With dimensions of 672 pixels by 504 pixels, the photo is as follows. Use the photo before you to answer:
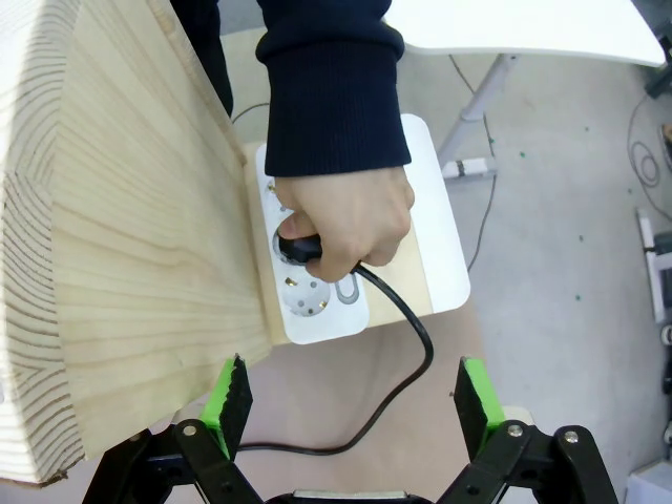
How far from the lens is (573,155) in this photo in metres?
1.389

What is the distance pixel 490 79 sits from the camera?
2.351ft

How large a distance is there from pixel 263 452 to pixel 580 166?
5.328 ft

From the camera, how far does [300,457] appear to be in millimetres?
360

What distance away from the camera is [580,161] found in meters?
1.387

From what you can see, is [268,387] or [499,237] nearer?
[268,387]

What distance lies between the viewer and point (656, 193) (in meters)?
1.381

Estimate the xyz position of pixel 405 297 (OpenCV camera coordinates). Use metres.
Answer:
(0.057, 0.033, 0.333)

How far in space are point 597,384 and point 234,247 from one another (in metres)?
1.574

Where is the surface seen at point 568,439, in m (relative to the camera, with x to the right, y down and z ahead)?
(0.060, 0.047, 0.080)

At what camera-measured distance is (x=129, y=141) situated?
0.118 meters

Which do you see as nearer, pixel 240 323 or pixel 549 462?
pixel 549 462

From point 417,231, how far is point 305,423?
0.222 m

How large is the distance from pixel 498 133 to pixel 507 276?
0.576 meters

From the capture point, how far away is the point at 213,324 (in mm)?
180

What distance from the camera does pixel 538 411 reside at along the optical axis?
1230 millimetres

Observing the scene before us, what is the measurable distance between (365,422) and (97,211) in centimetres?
34.1

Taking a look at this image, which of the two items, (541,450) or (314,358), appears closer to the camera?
(541,450)

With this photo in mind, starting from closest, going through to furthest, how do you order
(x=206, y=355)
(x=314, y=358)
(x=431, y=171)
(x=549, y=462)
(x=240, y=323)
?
(x=549, y=462) < (x=206, y=355) < (x=240, y=323) < (x=431, y=171) < (x=314, y=358)

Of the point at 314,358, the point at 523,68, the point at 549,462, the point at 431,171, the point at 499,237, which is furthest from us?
the point at 523,68

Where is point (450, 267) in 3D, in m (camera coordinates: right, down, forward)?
(0.099, 0.006, 0.336)

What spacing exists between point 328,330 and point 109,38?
0.243 meters

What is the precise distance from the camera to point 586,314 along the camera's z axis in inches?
50.54
